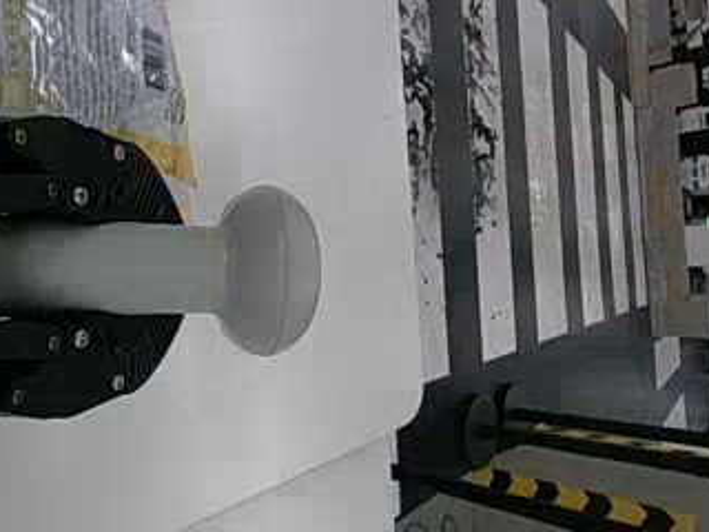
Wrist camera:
Determine whether the spot at (60, 486) or the spot at (371, 98) is closer to the camera. I'd say the spot at (60, 486).
I'd like to know the distance between the spot at (60, 486) and the spot at (479, 482). Approximately 2.19m.
What's the as-the-crow-flies distance from the spot at (630, 114) to the spot at (530, 167)? ~3.27m
The spot at (630, 114) — depth? Approximately 5.37m.
